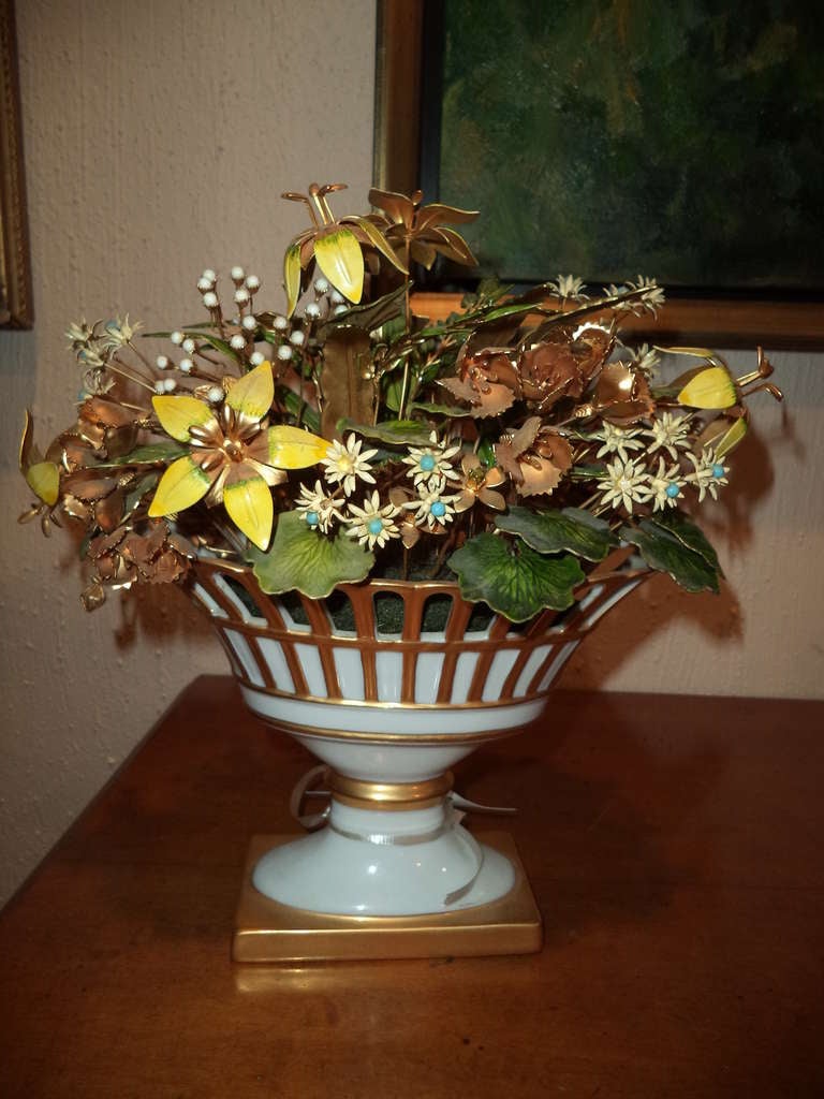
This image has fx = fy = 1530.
The maximum extent of the vase pedestal foot at 383,933 is roughly 137 millimetres.
The estimated distance from the green foliage at 514,577 to the floral bouquet at 394,430 is 77 millimetres.
End to end, the green foliage at 514,577 spans about 52 millimetres.
The distance from the vase pedestal foot at 383,933 to the gold trim band at 390,792 is 64 millimetres.
A ruler laid along the gold trim band at 390,792 would read about 53 millimetres.
At full length, the floral bouquet at 394,430 measures close to 322 millimetres.
